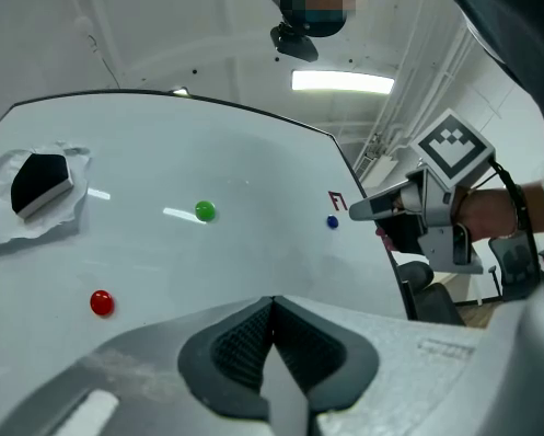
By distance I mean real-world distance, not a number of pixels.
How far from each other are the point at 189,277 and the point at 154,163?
205 mm

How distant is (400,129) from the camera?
2111 mm

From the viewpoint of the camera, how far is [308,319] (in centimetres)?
7.7

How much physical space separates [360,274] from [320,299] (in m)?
0.127

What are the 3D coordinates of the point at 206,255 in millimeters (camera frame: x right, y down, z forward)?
(-91, 53, 218)

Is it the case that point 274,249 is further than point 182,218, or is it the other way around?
point 274,249

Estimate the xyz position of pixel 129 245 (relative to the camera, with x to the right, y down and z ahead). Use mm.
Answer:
(-188, 39, 177)

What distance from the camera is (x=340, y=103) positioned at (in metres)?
2.232

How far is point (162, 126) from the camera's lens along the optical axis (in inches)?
11.31

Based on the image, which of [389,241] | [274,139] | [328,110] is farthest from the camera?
[328,110]

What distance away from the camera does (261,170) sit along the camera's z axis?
0.340 meters

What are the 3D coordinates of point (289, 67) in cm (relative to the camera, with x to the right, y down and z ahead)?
(25.3, -203.5, 174.9)

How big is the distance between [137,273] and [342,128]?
3.179 m

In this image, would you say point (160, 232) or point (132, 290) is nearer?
point (132, 290)

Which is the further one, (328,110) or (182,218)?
(328,110)

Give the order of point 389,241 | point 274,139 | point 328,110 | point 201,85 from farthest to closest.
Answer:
1. point 328,110
2. point 201,85
3. point 274,139
4. point 389,241

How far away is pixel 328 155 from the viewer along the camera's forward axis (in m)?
0.510

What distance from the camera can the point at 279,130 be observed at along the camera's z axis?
45.5 centimetres

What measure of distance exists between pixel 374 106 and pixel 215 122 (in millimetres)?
3208

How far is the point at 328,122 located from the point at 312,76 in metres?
1.467

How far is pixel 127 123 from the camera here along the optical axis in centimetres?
25.2

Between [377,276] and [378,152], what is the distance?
3244 millimetres

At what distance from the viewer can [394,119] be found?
7.168ft
